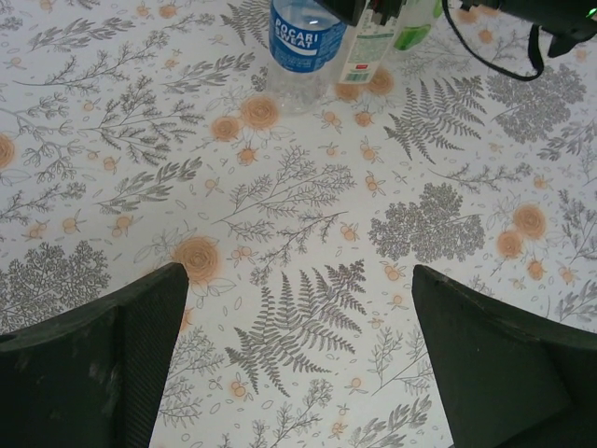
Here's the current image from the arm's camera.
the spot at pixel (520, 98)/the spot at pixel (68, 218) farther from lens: the spot at pixel (520, 98)
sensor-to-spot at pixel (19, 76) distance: 36.9 cm
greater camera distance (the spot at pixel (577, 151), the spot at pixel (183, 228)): the spot at pixel (577, 151)
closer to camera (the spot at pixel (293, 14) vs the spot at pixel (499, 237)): the spot at pixel (293, 14)
